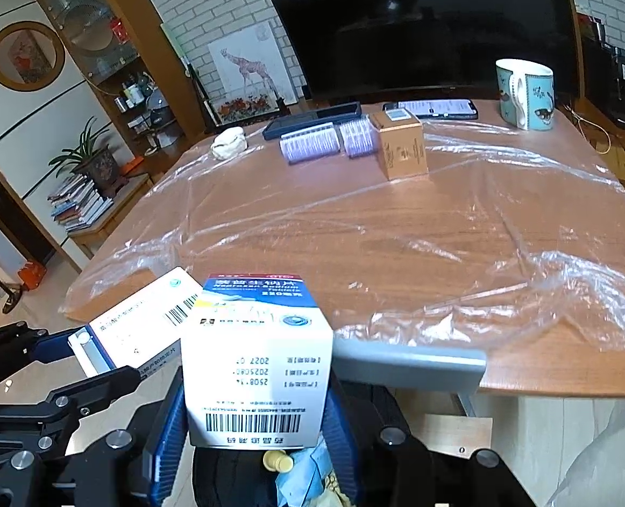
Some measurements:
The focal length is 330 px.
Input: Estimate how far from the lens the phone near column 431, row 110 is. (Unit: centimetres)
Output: 43.2
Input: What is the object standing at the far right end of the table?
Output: It is a light blue patterned mug with a white handle.
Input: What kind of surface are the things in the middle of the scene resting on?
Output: They are on a wooden table covered with a clear plastic sheet.
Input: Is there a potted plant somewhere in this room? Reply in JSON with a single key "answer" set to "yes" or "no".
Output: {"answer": "yes"}
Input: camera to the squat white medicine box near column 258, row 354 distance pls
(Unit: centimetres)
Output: 9.1
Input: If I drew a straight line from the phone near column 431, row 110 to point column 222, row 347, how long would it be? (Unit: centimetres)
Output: 46.4
